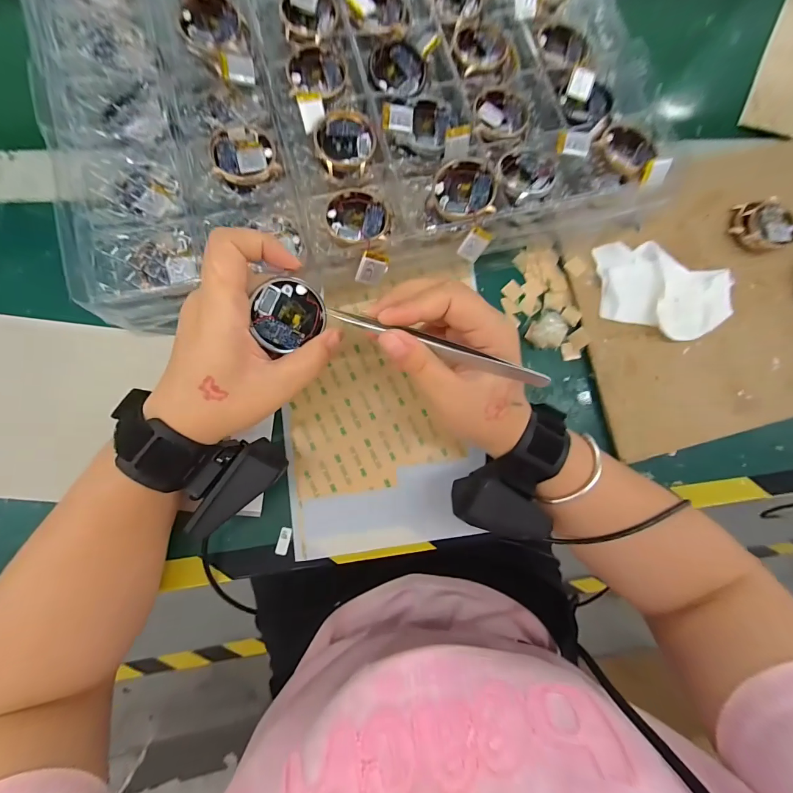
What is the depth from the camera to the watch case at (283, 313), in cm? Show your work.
Edges: (279, 277), (279, 357)
Physical size across the line of sight ≈ 4.7 cm
Size in pixels = 357 - 277 = 80 px
Focal length ≈ 360 px
Depth = focal length · physical size / size in pixels = 360 · 4.7 / 80 = 21.1 cm
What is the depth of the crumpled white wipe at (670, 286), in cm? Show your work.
Edges: (595, 269), (733, 314)
Physical size across the line of sight ≈ 12.3 cm
Size in pixels = √((733 - 595)² + (314 - 269)²) = 145 px
Depth = focal length · physical size / size in pixels = 360 · 12.3 / 145 = 30.5 cm
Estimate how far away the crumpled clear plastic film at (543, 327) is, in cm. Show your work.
Edges: (559, 313), (536, 348)
Physical size across the line of sight ≈ 3.5 cm
Size in pixels = √((559 - 536)² + (348 - 313)²) = 42 px
Depth = focal length · physical size / size in pixels = 360 · 3.5 / 42 = 30.0 cm
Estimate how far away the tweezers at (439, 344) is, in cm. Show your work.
Edges: (327, 311), (549, 385)
Physical size across the line of sight ≈ 13.0 cm
Size in pixels = √((549 - 327)² + (385 - 311)²) = 234 px
Depth = focal length · physical size / size in pixels = 360 · 13.0 / 234 = 20.0 cm
